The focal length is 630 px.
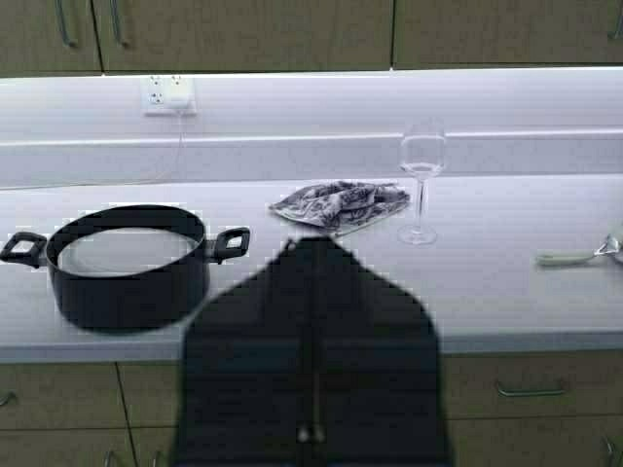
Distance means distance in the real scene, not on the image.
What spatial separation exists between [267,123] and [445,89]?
350 mm

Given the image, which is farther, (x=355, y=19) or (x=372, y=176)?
(x=372, y=176)

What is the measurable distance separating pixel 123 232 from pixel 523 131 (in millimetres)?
793

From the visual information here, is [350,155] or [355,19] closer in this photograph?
[355,19]

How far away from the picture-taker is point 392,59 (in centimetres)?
88.3

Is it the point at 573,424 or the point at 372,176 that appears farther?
the point at 372,176

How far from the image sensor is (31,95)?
1.163 m

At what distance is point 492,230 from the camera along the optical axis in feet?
3.550

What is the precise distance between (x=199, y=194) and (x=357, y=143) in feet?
1.059

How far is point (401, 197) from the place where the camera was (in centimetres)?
116.1

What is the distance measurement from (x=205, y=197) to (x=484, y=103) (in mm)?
570

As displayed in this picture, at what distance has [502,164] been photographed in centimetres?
128.8

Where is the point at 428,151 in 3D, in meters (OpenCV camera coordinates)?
(0.143, -0.104, 0.964)

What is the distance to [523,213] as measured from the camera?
44.96 inches

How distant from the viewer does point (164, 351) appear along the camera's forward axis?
809 millimetres

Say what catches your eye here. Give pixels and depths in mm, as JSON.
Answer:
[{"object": "spoon", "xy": [574, 255], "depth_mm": 998}]

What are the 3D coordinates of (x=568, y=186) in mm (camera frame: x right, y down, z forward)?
(466, -65, 1248)

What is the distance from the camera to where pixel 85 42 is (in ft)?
2.828
